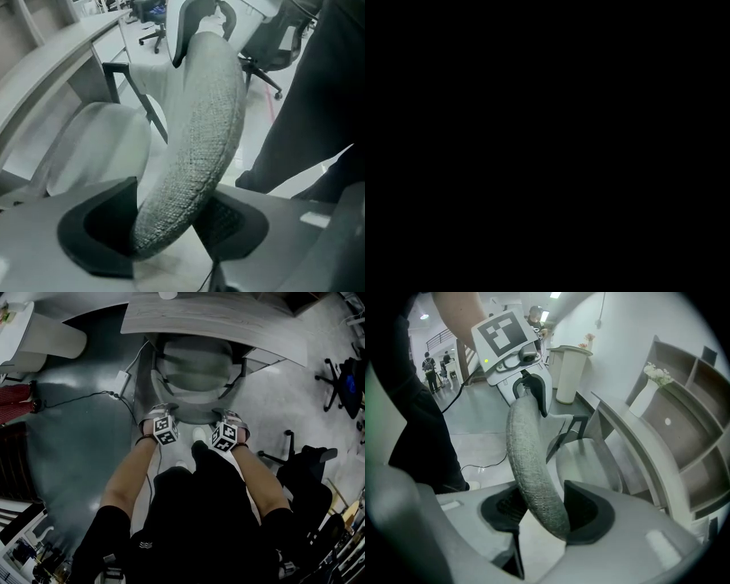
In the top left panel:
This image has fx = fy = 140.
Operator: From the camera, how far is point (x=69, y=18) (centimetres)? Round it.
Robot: 38 centimetres
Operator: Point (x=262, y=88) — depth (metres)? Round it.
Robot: 1.12 metres
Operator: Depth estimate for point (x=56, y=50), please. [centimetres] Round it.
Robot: 26 centimetres
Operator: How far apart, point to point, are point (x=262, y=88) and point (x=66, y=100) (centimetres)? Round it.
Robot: 159 centimetres
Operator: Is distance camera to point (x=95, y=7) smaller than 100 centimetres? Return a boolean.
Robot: false
